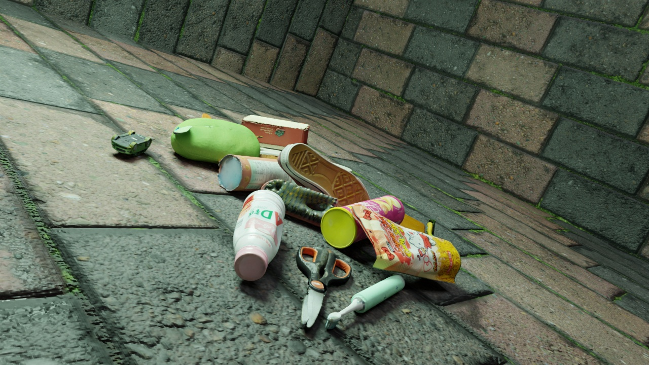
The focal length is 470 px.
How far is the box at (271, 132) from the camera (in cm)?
119.4
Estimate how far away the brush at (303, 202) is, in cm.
87.6
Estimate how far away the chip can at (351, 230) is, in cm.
88.2
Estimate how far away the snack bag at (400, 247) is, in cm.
79.2
